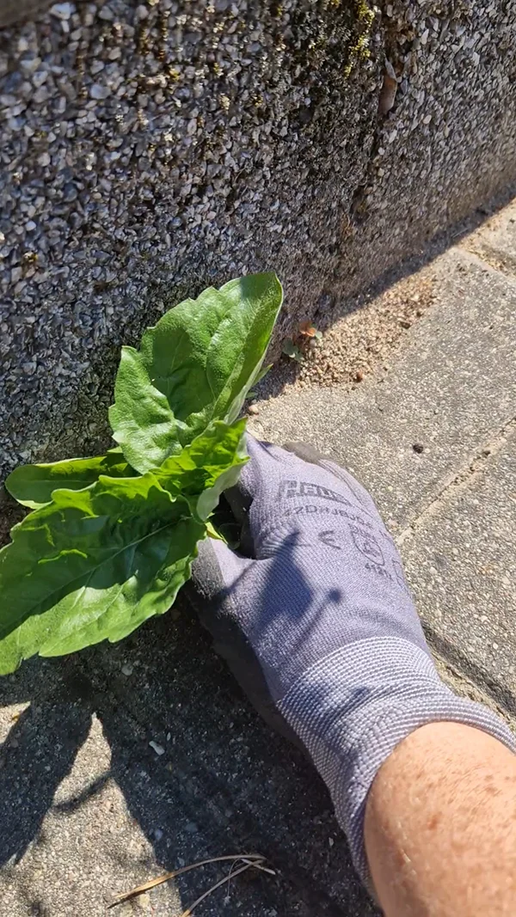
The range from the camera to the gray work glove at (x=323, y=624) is 469 millimetres.
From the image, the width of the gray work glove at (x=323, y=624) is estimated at 89 millimetres.
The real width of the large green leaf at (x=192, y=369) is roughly 56 millimetres.
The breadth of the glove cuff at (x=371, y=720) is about 70 millimetres.
